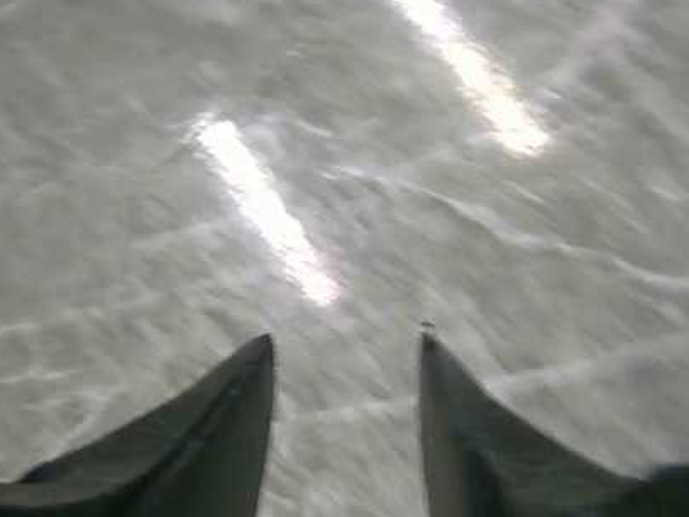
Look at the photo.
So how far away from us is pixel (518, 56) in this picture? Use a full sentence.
Seen from the camera, pixel (518, 56) lies at a depth of 28.8 cm.
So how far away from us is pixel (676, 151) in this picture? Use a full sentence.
Seen from the camera, pixel (676, 151) lies at a depth of 26.8 cm.
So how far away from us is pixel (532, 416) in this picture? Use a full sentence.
Seen from the camera, pixel (532, 416) lies at a depth of 28.6 cm.
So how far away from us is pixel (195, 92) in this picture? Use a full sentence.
Seen from the camera, pixel (195, 92) lies at a depth of 33.9 cm.
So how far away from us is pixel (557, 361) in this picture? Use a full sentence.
Seen from the camera, pixel (557, 361) lies at a depth of 28.3 cm.
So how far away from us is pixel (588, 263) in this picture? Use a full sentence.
Seen from the camera, pixel (588, 263) lies at a depth of 27.9 cm.
